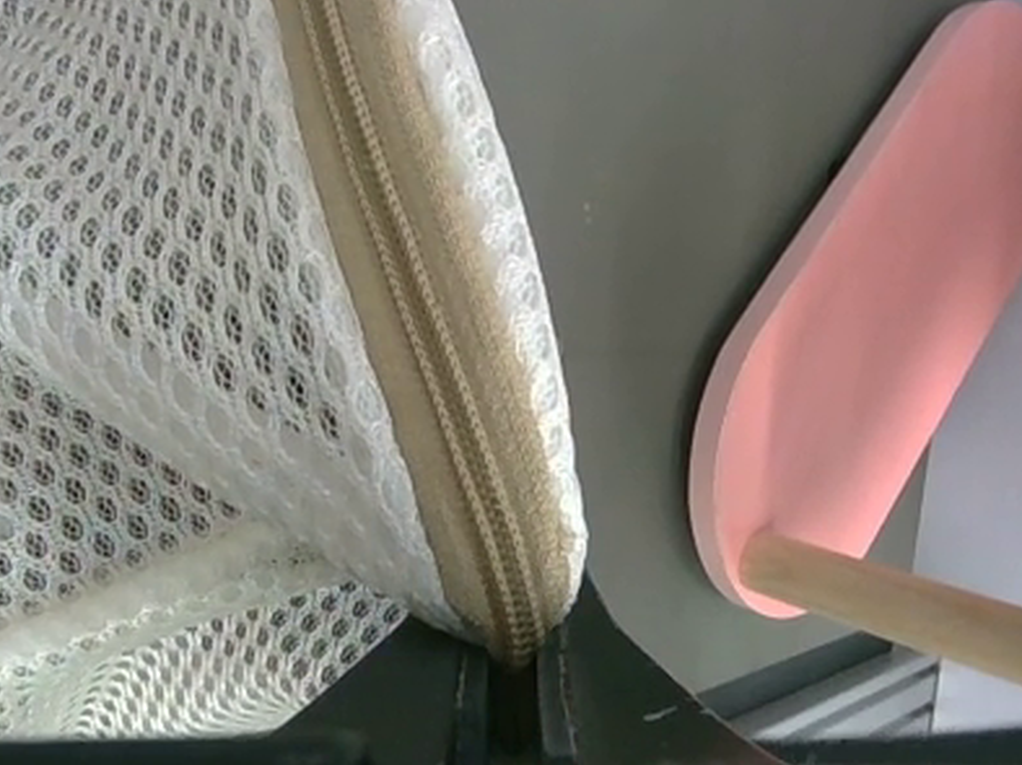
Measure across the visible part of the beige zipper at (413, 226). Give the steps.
Real size ≈ 1.3 cm
Opposite edges: (339, 250), (468, 210)
Size in pixels = sqrt((468 - 339)^2 + (250 - 210)^2) = 135 px
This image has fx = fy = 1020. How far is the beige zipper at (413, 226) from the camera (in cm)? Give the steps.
Depth = focal length * real size / size in pixels = 1020 * 1.3 / 135 = 9.8 cm
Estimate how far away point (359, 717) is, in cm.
8.3
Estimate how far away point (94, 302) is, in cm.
12.4
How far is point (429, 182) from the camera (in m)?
0.097
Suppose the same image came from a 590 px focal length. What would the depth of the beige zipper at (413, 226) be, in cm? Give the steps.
Depth = focal length * real size / size in pixels = 590 * 1.3 / 135 = 5.7 cm
